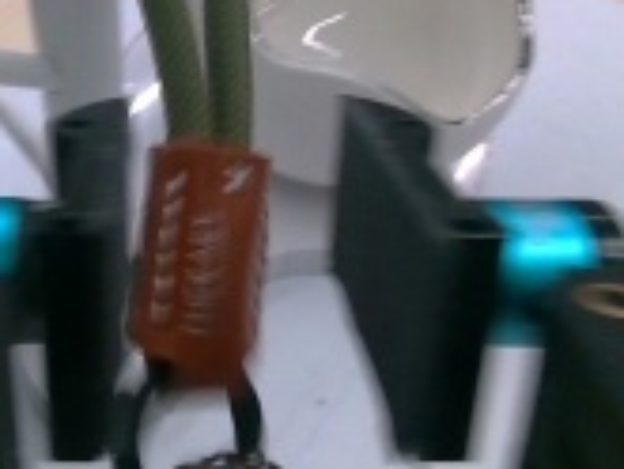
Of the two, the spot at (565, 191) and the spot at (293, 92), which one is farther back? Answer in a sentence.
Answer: The spot at (565, 191) is further away.
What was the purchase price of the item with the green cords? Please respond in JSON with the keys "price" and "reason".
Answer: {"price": null, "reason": "The price cannot be determined from the photo."}
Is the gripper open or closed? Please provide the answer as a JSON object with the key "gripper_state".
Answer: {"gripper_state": "open"}
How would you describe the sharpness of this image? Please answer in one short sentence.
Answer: The image is rather blurry, with fine details appearing soft.
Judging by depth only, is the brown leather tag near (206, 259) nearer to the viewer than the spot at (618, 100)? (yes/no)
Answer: yes
